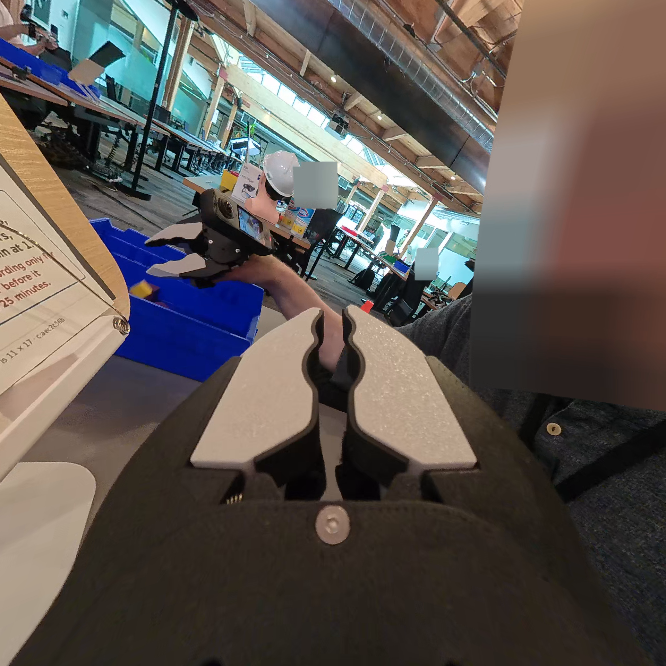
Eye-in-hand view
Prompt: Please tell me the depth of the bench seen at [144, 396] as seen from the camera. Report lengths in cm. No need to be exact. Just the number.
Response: 35

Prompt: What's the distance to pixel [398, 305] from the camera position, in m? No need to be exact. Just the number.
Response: 3.12

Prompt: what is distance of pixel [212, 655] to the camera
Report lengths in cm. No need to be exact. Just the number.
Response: 4

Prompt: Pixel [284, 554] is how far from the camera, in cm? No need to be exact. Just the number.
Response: 5

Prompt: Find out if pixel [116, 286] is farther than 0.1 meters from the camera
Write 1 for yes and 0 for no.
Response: 1

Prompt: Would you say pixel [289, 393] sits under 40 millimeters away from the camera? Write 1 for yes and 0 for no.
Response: 0

